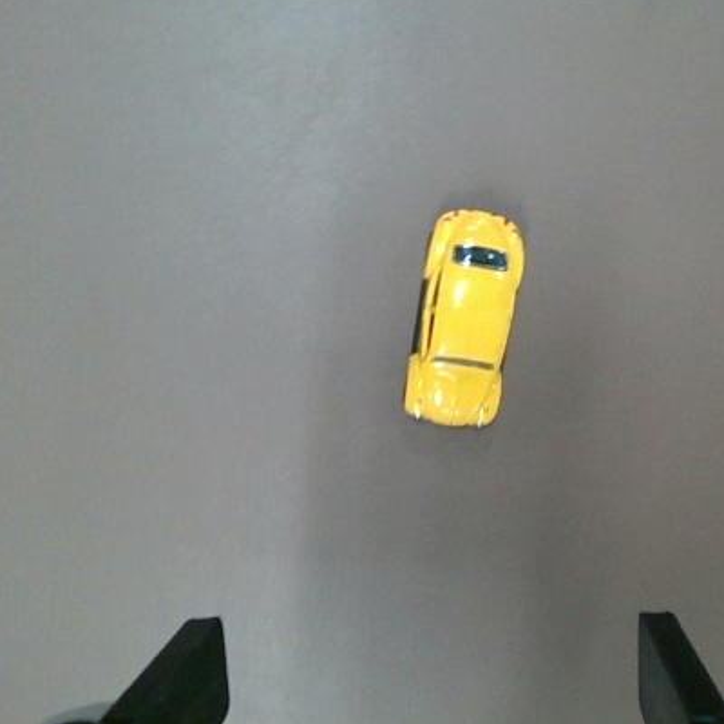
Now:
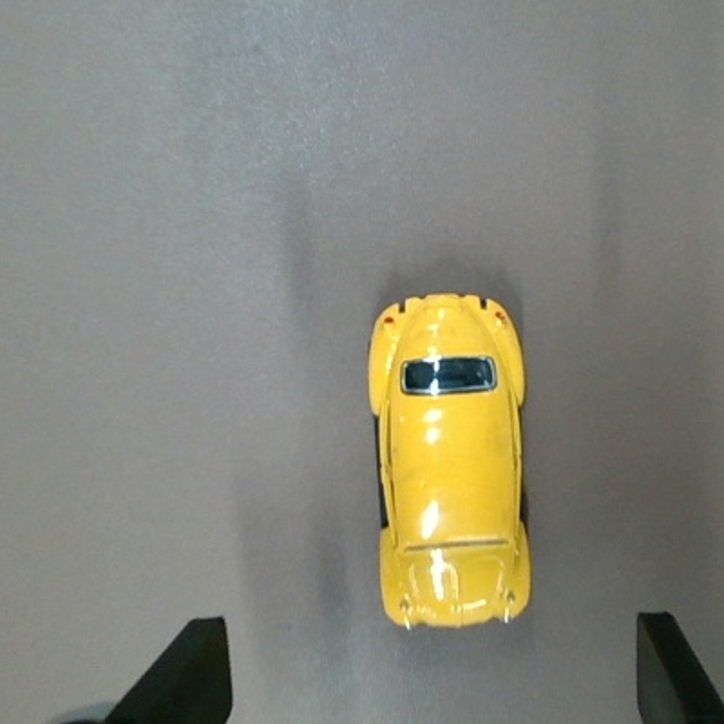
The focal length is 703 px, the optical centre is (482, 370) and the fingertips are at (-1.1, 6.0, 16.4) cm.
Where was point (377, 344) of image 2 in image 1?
[437, 233]
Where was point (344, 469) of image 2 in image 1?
[390, 318]
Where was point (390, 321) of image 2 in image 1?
[448, 219]
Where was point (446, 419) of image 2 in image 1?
[472, 282]
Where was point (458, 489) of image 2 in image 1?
[471, 326]
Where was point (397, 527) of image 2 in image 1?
[429, 345]
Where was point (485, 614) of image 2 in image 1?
[465, 420]
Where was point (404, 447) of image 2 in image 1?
[445, 294]
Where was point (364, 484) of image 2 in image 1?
[403, 326]
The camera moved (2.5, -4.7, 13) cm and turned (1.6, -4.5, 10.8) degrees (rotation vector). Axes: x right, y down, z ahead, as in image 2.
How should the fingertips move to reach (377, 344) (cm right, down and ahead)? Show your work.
In image 1: (437, 233)
Lens distortion: small
Corrected for the turn = (437, 233) rotated by (-1.6, 4.5, -10.8) degrees = (469, 259)
Disparity in x = 469 − 377 = 92 px
Pixels from centre = 469 − 482 = -13 px
Depth = (focal length × move right − pixels from centre × move ahead) ÷ disparity = (703 × 2.5 − (-13) × 13) ÷ 92 = (1757.5 − (-169)) ÷ 92 = 1926.5 ÷ 92 = 20.9 cm
Right of the camera = (x − centre x) × depth ÷ focal length = (377 − 482) × 20.9 ÷ 703 = -3.1 cm
Down from the camera = (y − centre y) × depth ÷ focal length = (344 − 370) × 20.9 ÷ 703 = -0.8 cm
Offset = (right, down, depth) − fingertips = (-3.1, -0.8, 20.9) − (-1.1, 6.0, 16.4) = (-2.0, -6.8, 4.5) cm
Would closing now pinch that exact spot? no
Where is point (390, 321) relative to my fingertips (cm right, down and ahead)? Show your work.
In image 1: (448, 219)
Lens distortion: small
Corrected for the turn = (448, 219) rotated by (-1.6, 4.5, -10.8) degrees = (477, 243)
Disparity in x = 477 − 390 = 87 px
Pixels from centre = 477 − 482 = -5 px
Depth = (focal length × move right − pixels from centre × move ahead) ÷ disparity = (703 × 2.5 − (-5) × 13) ÷ 87 = (1757.5 − (-65)) ÷ 87 = 1822.5 ÷ 87 = 20.9 cm
Right of the camera = (x − centre x) × depth ÷ focal length = (390 − 482) × 20.9 ÷ 703 = -2.7 cm
Down from the camera = (y − centre y) × depth ÷ focal length = (321 − 370) × 20.9 ÷ 703 = -1.5 cm
Offset = (right, down, depth) − fingertips = (-2.7, -1.5, 20.9) − (-1.1, 6.0, 16.4) = (-1.6, -7.5, 4.5) cm
Would closing now pinch that exact spot? no
